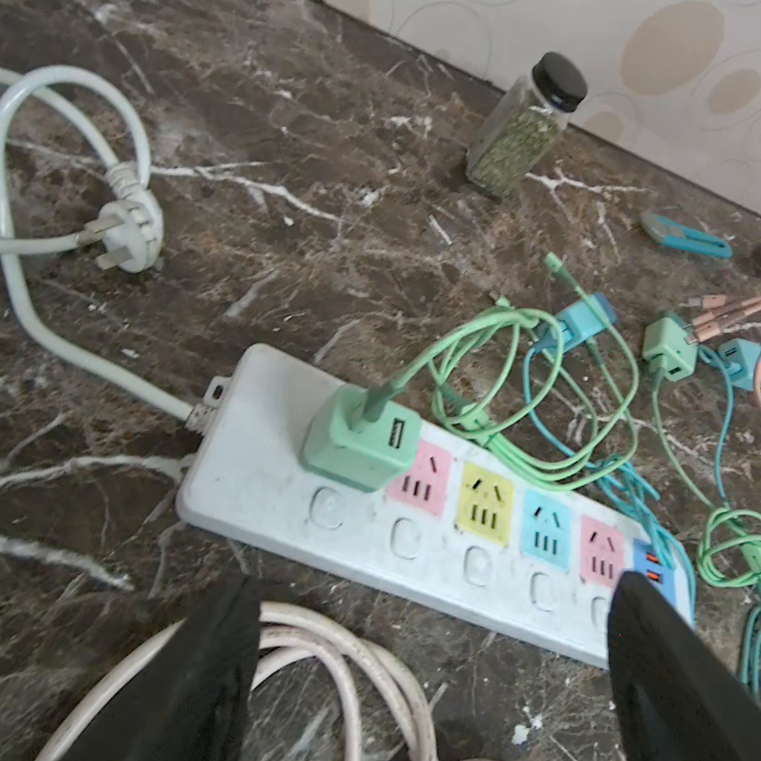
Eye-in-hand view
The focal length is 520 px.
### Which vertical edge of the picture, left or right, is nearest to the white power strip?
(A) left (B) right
B

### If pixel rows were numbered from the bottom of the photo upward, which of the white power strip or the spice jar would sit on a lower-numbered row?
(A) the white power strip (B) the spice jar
A

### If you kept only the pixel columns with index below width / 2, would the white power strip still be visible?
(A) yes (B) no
B

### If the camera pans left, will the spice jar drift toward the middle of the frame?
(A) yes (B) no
B

